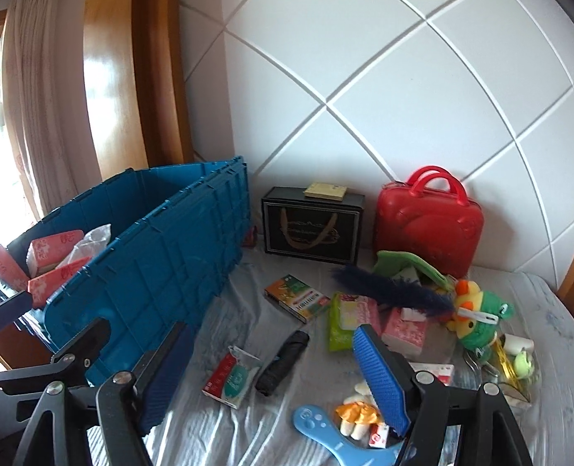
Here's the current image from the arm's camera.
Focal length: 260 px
Operator: what depth is the point at <59, 186> at
Roughly is fine.
Robot: 101cm
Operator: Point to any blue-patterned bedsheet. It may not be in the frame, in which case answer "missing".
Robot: missing
Operator: Guess how far the point at <243, 68> is from the lens. Roughly is fine.
Robot: 65cm
